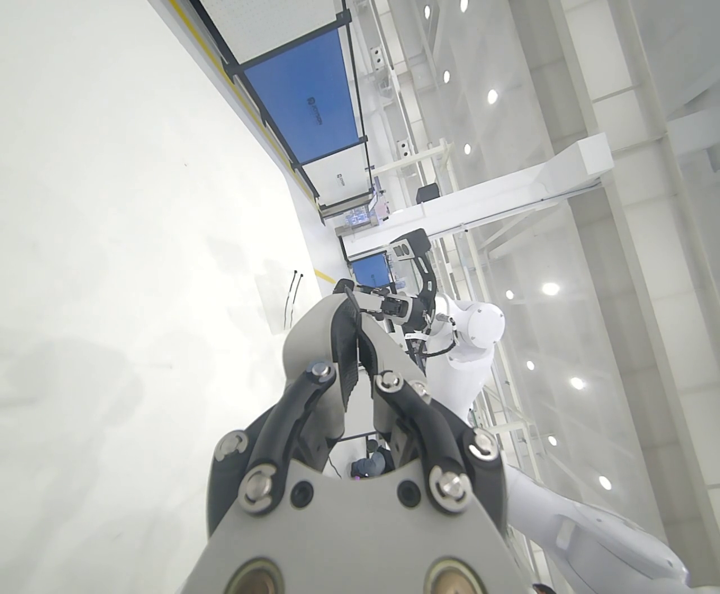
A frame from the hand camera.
[INFO] more distant: pixel (619, 457) or pixel (176, 462): Pixel (619, 457).
[INFO] depth of pixel (601, 70): 2.23 metres.
[INFO] foreground pick, pixel (216, 250) vs pixel (548, 309): Pixel (216, 250).
[INFO] pixel (338, 107) depth value: 2.49 metres.
